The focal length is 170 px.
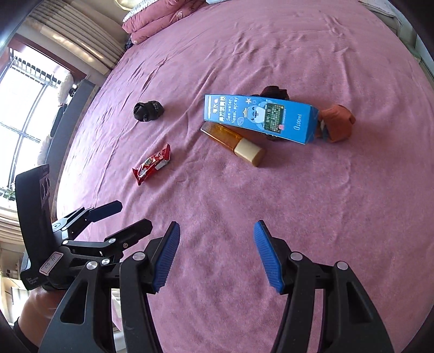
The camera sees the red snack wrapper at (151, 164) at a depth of 327 mm.
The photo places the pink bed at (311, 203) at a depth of 197 mm.
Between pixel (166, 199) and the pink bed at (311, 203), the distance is 254 mm.
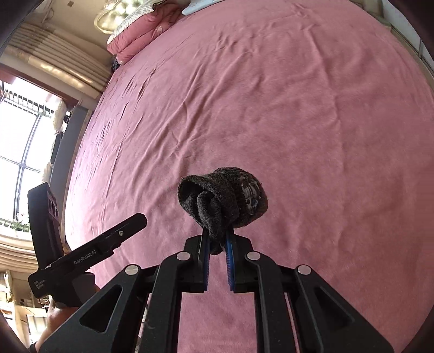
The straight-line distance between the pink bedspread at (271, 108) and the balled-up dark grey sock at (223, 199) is 230 mm.
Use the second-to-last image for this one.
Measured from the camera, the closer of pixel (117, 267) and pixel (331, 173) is pixel (117, 267).
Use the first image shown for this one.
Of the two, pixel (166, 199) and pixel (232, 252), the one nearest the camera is pixel (232, 252).
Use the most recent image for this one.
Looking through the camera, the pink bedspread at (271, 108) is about 257 mm away.
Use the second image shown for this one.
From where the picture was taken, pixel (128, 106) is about 586 mm away.
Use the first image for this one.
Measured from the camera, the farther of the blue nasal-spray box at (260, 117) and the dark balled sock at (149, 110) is the dark balled sock.
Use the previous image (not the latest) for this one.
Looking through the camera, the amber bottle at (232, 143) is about 252 mm away.
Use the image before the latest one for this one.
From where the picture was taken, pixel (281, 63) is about 269 mm away.
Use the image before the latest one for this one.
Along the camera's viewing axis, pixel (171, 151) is 340 mm out.
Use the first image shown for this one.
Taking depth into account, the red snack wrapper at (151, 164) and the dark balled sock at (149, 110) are 146 mm apart.
